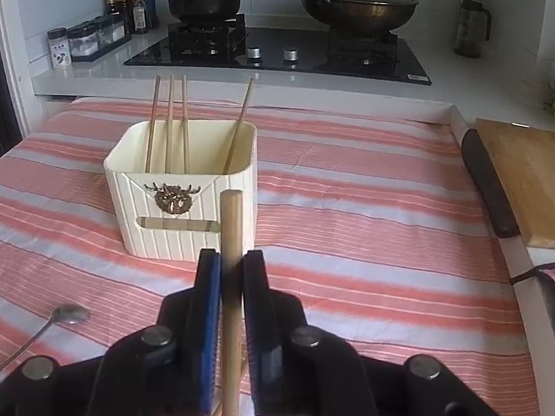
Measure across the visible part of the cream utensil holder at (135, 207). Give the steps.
Actual size ≈ 15.8 cm
Edges: (110, 190), (256, 190)
Size in the image = 256 − 110 = 146 px
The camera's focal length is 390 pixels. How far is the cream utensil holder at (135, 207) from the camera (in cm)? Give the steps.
Depth = focal length × actual size ÷ size in the image = 390 × 15.8 ÷ 146 = 42.2 cm
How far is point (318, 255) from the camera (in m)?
0.439
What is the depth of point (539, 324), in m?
0.266
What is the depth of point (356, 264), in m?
0.423
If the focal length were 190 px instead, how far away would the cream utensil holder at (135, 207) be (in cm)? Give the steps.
Depth = focal length × actual size ÷ size in the image = 190 × 15.8 ÷ 146 = 20.6 cm
